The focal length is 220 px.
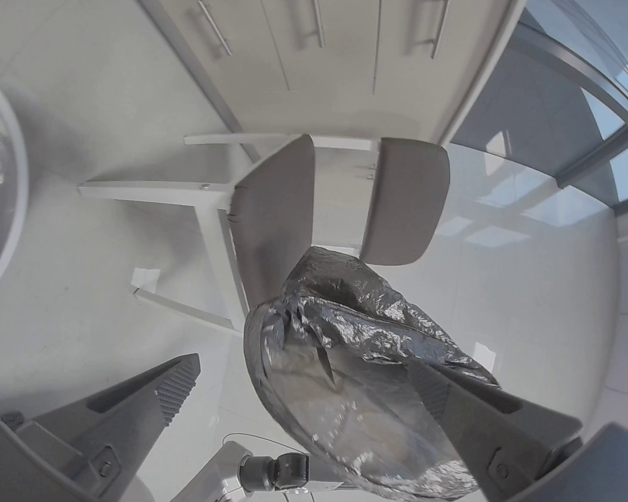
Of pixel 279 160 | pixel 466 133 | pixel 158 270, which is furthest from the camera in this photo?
pixel 466 133

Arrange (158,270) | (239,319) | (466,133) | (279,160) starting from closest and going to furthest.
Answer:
(279,160), (239,319), (158,270), (466,133)

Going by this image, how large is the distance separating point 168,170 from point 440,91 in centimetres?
76.2

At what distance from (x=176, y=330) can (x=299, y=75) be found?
93.6cm

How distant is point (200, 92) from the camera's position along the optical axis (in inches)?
23.62

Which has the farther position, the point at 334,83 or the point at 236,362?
the point at 236,362

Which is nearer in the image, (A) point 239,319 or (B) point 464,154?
(A) point 239,319

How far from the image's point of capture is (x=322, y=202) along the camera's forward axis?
1.274 metres

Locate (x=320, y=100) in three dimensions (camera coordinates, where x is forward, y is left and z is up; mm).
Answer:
(540, -23, 410)

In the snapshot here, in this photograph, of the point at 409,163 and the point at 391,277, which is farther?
the point at 391,277

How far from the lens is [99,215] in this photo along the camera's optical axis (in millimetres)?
385

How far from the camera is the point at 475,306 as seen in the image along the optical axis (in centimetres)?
106.2

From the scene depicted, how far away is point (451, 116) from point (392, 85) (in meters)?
0.178

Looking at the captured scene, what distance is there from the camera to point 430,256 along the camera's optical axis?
1.152 metres

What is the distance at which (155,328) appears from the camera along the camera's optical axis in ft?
2.057

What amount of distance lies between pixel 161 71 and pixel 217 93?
0.609ft

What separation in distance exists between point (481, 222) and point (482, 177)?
0.985ft

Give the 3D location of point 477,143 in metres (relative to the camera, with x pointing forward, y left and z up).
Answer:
(1.096, -0.993, 0.641)

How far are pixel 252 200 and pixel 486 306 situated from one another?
135.5 cm

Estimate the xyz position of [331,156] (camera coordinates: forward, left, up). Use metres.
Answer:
(0.816, -0.069, 0.362)

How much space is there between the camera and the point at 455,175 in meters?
1.193

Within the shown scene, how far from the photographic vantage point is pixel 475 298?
3.508ft

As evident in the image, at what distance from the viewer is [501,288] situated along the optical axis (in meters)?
1.051
